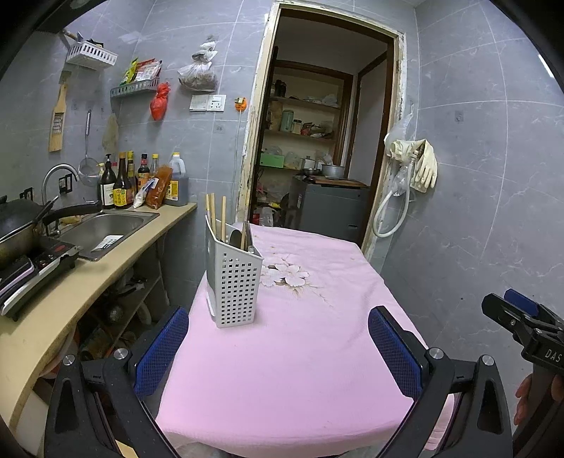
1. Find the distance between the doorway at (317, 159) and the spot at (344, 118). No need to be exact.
~22 inches
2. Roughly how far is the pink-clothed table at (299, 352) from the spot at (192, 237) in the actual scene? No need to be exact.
~37 inches
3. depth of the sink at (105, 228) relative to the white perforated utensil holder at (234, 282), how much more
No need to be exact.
~17 inches
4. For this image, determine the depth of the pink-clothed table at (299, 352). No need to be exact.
~13 inches
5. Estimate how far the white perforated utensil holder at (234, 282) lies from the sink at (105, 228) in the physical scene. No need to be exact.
~33 inches
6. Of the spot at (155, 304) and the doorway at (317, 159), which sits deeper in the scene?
The doorway at (317, 159)
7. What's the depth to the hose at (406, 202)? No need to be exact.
~36 inches
